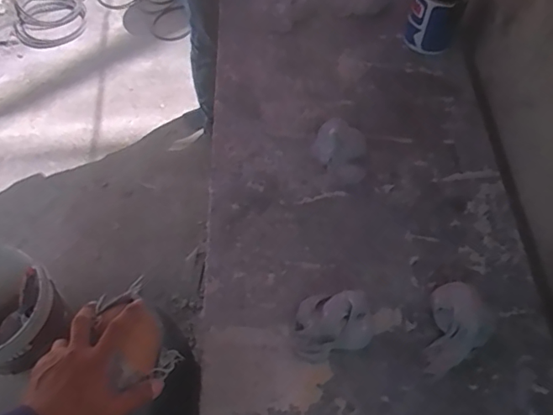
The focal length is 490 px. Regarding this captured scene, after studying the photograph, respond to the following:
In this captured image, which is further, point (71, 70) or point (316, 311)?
point (71, 70)

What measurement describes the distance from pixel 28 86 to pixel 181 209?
94.0cm

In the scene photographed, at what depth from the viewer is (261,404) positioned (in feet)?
2.088

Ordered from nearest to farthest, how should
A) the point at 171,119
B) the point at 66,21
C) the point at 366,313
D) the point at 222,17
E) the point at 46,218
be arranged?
the point at 366,313, the point at 222,17, the point at 46,218, the point at 171,119, the point at 66,21

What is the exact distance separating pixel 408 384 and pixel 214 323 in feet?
0.912

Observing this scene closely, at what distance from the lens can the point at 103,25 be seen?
219.5cm

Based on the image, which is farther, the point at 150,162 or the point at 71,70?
the point at 71,70

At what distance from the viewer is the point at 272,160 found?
2.743 ft

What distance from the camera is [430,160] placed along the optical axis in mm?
843

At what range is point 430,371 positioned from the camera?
656 mm

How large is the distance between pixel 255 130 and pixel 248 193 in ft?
0.427

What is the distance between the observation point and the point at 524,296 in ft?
2.347

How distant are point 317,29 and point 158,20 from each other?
4.727ft

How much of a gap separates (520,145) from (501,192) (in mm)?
86

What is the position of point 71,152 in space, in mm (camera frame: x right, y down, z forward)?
(-783, -210, 1850)

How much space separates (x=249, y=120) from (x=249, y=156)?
77mm

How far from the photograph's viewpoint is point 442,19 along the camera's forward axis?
91.1cm

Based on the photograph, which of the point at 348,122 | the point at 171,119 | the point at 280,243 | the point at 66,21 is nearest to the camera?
the point at 280,243

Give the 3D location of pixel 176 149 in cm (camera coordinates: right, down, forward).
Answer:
(-37.5, -21.5, 181.1)

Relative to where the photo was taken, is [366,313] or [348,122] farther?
[348,122]

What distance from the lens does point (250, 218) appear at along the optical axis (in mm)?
778

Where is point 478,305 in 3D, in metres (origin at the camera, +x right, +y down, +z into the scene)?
(0.280, 0.136, 0.672)

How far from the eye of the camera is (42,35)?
7.116ft
